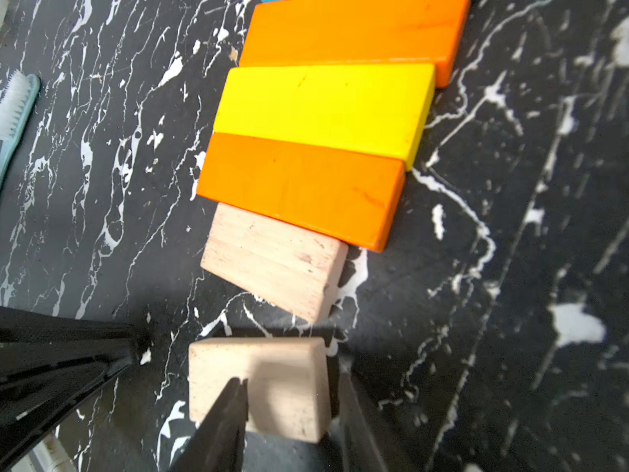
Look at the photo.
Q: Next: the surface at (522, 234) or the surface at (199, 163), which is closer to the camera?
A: the surface at (522, 234)
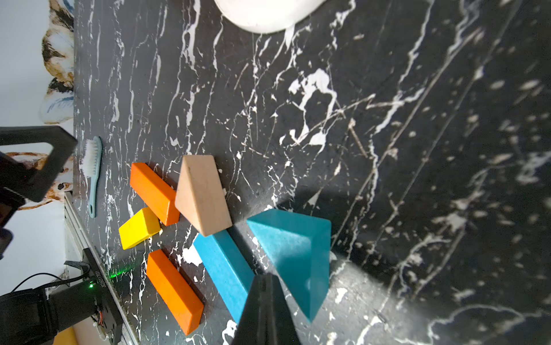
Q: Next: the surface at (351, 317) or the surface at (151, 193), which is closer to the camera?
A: the surface at (351, 317)
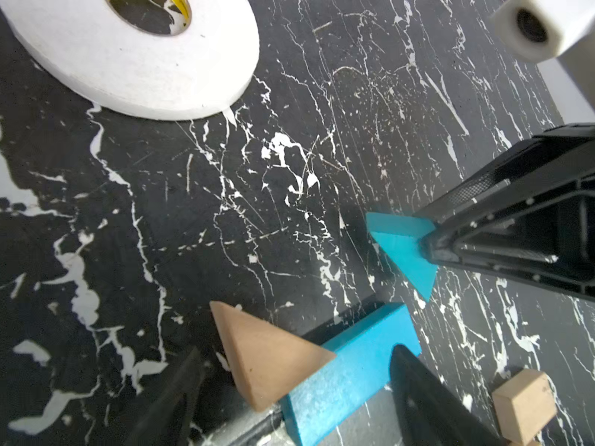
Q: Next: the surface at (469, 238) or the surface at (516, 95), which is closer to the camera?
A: the surface at (469, 238)
